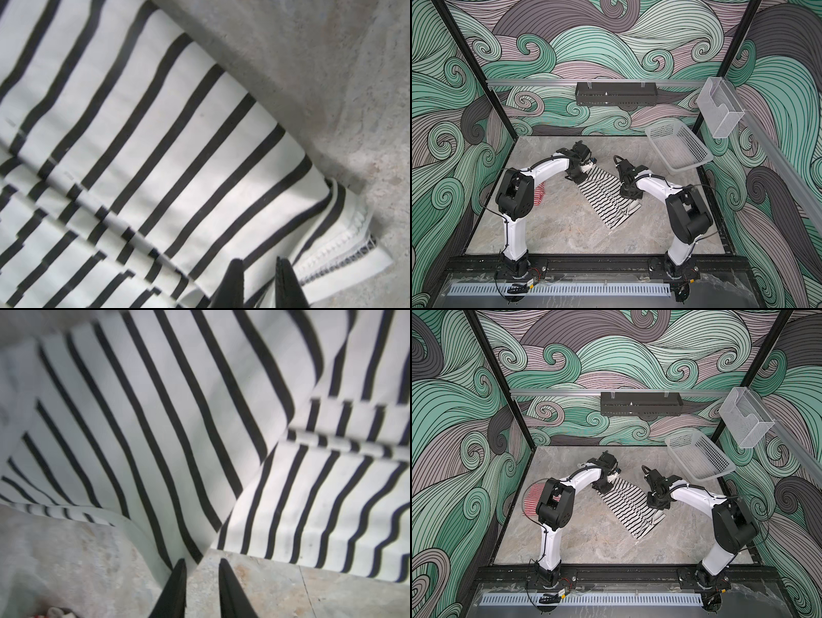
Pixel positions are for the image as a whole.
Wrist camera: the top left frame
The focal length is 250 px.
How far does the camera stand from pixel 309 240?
12.1cm

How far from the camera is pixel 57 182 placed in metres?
0.16

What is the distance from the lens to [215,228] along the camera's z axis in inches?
5.53

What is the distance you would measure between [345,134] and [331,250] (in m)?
0.06

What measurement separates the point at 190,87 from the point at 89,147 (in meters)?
0.06

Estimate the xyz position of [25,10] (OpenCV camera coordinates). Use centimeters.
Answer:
(-7.8, -6.1, 12.7)

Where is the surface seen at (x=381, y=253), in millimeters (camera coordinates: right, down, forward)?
(93, 49, 122)

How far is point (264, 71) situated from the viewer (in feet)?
0.37

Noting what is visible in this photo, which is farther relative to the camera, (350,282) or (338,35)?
(350,282)

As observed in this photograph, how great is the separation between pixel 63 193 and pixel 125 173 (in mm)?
44

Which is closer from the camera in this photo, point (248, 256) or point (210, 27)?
point (210, 27)

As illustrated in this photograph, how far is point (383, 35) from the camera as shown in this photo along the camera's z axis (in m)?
0.09

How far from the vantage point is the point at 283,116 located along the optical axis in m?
0.12

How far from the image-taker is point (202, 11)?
0.11 m

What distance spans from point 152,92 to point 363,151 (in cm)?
10.6

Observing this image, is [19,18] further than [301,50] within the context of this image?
Yes

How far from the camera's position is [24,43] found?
132mm
